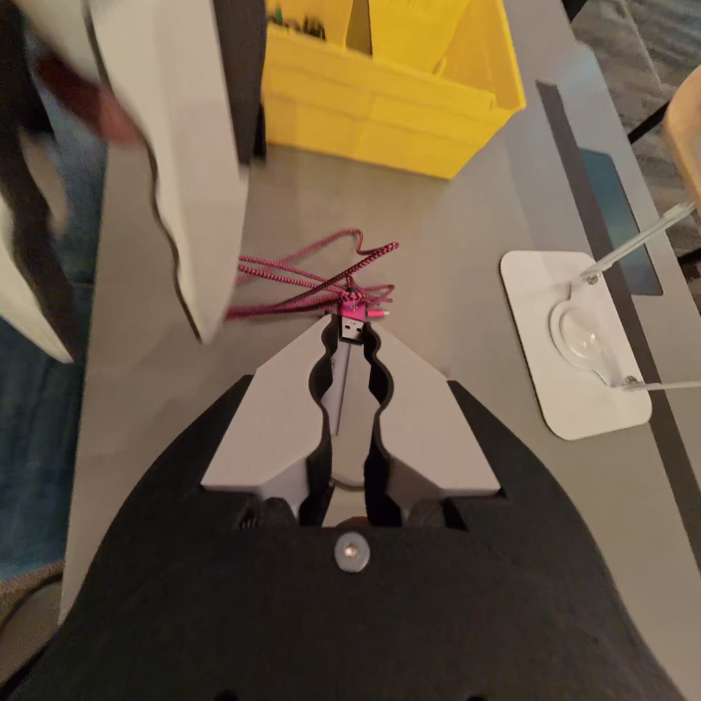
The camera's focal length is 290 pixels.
Input: Between the pink USB plug near (352, 307) and the yellow bin near (379, 95), what's closest to the camera?
Output: the pink USB plug
Input: I'd like to know which is nearer the camera: the grey table near (417, 212) or the spot at pixel (214, 337).
Output: the spot at pixel (214, 337)
Input: Judging from the image, how far is the yellow bin near (379, 95) from the pink USB plug near (352, 307)?
Output: roughly 242 mm
Input: Could you check if the spot at pixel (13, 336) is closer to the camera than 90 mm? Answer yes or no.
Output: no
Input: Identify the one closer to the camera: the spot at pixel (659, 94) or the spot at pixel (527, 312).
Output: the spot at pixel (527, 312)
